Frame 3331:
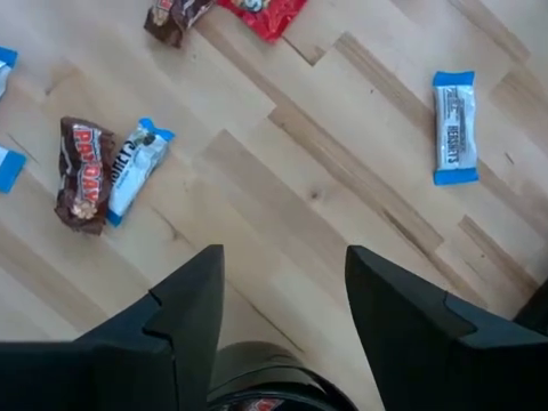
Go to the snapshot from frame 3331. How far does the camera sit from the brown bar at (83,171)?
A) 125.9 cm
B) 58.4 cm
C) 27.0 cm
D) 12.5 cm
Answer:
C) 27.0 cm
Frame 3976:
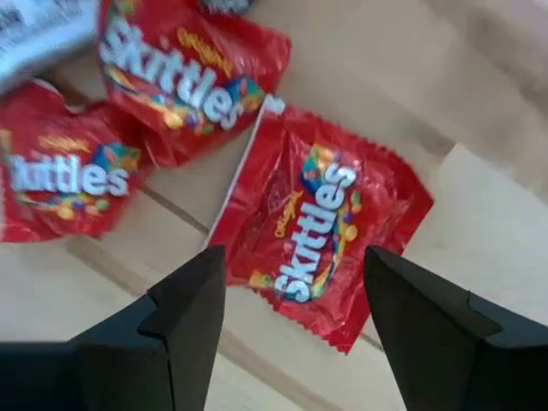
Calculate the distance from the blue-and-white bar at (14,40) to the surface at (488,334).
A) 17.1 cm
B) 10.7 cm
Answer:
A) 17.1 cm
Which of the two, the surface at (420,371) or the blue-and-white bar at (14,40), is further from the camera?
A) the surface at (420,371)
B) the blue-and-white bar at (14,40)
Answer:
B) the blue-and-white bar at (14,40)
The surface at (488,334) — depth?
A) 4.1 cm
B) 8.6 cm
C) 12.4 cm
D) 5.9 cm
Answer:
D) 5.9 cm
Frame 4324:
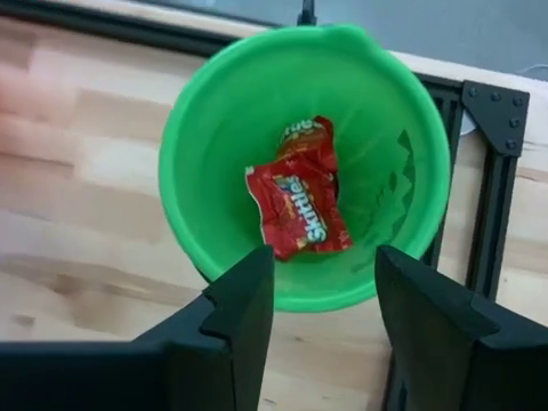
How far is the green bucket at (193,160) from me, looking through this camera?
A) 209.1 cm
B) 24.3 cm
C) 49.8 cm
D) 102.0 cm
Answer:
B) 24.3 cm
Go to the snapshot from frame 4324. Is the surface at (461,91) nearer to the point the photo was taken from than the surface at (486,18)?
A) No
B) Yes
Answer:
B) Yes
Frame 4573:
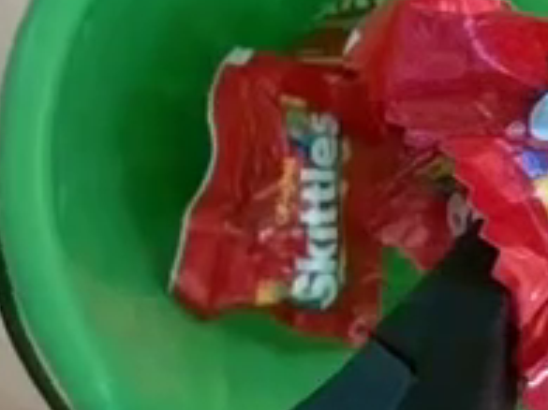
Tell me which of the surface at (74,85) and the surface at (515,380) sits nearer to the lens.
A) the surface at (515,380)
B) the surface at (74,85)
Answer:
A) the surface at (515,380)
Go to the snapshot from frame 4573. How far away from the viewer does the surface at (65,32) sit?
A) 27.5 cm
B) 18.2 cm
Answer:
B) 18.2 cm
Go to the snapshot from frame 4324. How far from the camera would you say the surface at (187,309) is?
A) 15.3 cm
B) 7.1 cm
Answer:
B) 7.1 cm
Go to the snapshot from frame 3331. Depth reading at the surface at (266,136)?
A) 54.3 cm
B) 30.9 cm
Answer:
B) 30.9 cm
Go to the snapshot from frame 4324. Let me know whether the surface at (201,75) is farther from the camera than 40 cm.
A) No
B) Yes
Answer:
A) No
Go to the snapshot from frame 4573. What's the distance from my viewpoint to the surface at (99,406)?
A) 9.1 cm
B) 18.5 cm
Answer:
B) 18.5 cm
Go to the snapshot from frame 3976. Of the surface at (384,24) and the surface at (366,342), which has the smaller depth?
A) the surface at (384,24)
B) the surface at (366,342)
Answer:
A) the surface at (384,24)
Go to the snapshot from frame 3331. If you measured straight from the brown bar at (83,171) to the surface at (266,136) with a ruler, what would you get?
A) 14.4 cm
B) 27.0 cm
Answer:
A) 14.4 cm
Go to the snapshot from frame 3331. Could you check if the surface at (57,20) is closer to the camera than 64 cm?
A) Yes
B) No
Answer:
A) Yes
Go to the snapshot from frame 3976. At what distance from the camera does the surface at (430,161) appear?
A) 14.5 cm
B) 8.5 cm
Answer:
A) 14.5 cm
